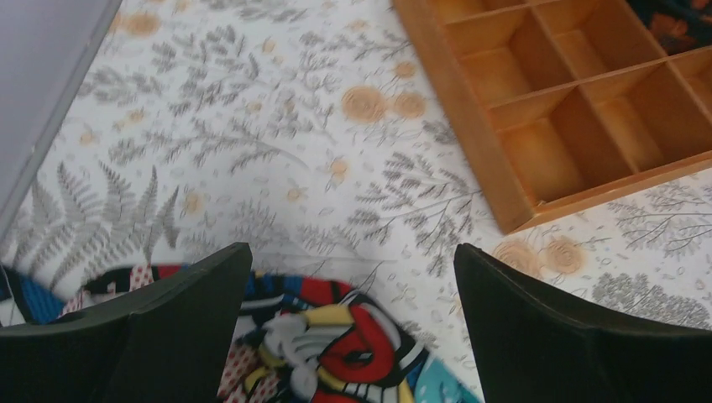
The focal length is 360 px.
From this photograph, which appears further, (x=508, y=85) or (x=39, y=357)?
(x=508, y=85)

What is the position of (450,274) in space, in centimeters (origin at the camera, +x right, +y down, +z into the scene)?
(6.9, 5.1, 26.8)

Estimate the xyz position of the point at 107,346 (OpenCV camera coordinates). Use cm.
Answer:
(-4.6, 2.6, 6.5)

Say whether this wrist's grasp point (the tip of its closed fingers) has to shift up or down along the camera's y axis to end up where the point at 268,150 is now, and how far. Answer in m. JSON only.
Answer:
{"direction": "up", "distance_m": 0.063}

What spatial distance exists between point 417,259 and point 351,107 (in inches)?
5.58

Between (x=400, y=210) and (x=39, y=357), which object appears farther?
(x=400, y=210)

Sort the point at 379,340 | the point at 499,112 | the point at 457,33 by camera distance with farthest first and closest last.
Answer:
the point at 457,33 → the point at 499,112 → the point at 379,340

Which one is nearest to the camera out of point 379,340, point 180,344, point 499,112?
point 180,344

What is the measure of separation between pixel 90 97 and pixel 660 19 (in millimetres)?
481

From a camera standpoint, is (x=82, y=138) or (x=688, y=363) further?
(x=82, y=138)

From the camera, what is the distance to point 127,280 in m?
0.246

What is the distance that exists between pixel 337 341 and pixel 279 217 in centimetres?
13.3

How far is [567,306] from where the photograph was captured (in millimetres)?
84

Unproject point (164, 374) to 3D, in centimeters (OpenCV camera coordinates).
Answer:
(-4.6, 4.0, 8.5)

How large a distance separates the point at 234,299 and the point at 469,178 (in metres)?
0.221

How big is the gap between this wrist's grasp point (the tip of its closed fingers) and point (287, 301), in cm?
8.1

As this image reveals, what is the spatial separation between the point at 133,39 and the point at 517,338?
38.8 cm

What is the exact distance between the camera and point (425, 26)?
30.8 cm

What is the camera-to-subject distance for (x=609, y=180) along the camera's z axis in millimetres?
273

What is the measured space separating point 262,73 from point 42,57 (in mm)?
199

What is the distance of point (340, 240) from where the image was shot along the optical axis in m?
0.272

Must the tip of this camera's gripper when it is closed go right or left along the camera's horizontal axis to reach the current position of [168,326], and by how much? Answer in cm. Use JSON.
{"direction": "left", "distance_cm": 4.3}

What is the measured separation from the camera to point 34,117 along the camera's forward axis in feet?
0.980

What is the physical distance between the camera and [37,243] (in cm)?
25.7

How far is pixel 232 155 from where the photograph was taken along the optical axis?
29.1cm

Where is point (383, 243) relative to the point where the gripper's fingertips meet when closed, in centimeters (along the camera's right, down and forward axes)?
(2.1, 1.0, 12.4)

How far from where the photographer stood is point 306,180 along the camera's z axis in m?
0.287
